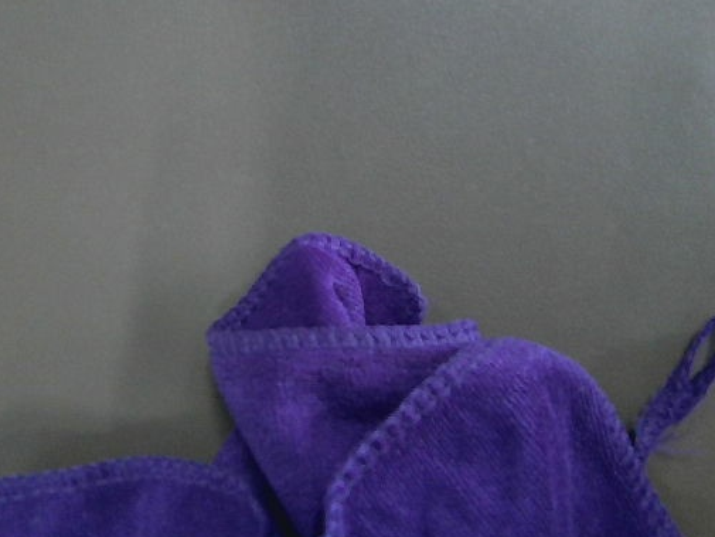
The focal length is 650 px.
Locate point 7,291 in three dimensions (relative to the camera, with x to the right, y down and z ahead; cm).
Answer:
(-9.6, 0.6, 17.9)

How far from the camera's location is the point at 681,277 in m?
0.172

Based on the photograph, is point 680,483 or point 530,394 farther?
point 680,483

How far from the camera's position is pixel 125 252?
17.8 centimetres

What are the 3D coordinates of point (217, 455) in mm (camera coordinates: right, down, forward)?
(-36, 48, 170)

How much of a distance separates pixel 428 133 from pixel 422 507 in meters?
0.093

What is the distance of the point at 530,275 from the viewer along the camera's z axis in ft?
0.569

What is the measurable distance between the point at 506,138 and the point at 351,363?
7.4cm

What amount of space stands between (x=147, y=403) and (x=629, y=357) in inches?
5.08

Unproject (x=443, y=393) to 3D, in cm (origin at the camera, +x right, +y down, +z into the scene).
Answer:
(1.8, 2.6, 13.9)

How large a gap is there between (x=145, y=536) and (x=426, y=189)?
0.370ft

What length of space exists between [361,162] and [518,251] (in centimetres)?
4.8

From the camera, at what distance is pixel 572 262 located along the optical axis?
173 millimetres

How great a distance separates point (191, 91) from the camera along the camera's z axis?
0.578ft

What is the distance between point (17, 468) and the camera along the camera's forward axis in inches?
7.06

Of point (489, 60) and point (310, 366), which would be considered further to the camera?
point (489, 60)

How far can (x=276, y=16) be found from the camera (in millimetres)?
175

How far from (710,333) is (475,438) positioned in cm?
7.6

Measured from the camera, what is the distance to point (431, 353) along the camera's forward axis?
5.81 inches

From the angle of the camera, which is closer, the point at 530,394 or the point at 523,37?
the point at 530,394

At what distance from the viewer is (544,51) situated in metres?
0.172
